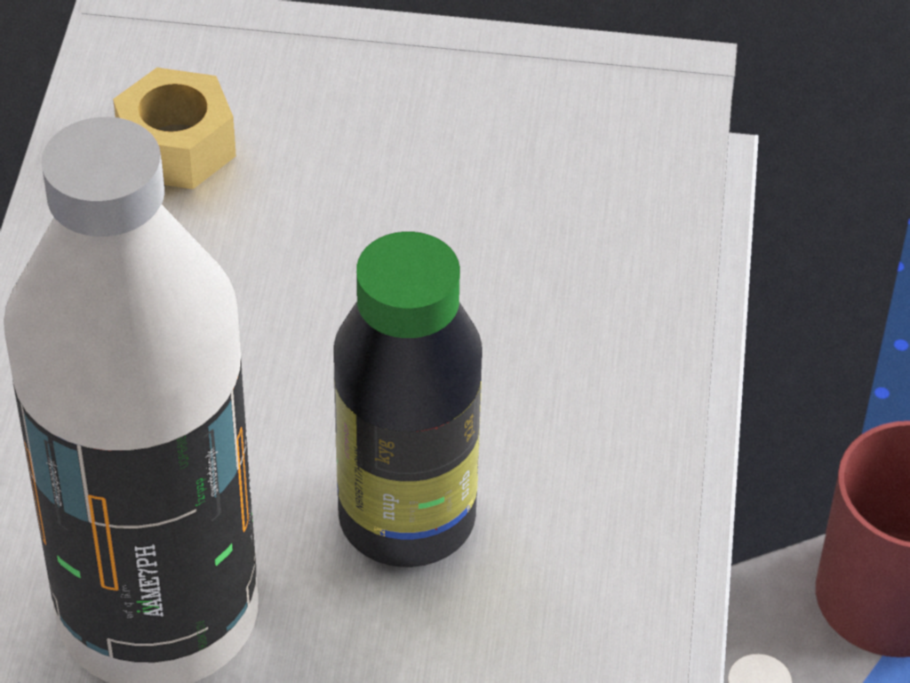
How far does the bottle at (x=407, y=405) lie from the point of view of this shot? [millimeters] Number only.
740
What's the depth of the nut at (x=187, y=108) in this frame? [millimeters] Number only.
922
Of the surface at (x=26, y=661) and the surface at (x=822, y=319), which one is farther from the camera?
surface at (x=822, y=319)
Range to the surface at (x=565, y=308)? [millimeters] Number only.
873
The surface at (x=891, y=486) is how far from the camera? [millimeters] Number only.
1505
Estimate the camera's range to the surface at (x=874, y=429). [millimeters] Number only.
1458
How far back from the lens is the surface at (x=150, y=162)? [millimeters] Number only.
640
